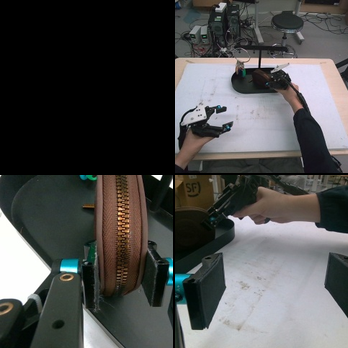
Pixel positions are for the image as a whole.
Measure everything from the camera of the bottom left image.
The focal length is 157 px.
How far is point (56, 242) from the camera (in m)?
0.165
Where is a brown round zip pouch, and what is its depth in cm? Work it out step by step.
Pixel: (121, 229)
Edge pixels: (96, 235), (146, 235)
Span in the image = 146 − 96 = 50 px
Real span ≈ 3.0 cm
Distance = focal length × real span ÷ span in the image = 157 × 3.0 ÷ 50 = 9.4 cm
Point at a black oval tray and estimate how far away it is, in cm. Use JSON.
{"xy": [43, 221], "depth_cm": 17.8}
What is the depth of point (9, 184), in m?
0.178
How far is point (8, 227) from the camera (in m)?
0.172
